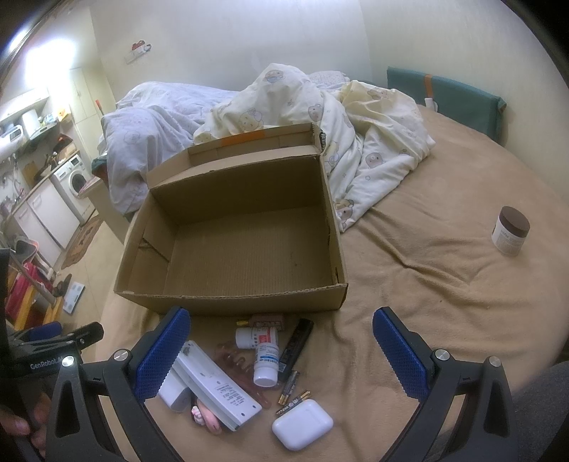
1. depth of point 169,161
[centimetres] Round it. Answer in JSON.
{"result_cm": 37}
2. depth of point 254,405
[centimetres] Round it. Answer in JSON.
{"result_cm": 18}
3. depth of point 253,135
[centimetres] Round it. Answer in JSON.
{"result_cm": 42}
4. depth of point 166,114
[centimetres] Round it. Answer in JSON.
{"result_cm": 62}
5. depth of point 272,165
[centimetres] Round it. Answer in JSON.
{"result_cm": 28}
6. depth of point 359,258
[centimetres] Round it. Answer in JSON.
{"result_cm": 31}
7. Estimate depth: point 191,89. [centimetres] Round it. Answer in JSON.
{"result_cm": 94}
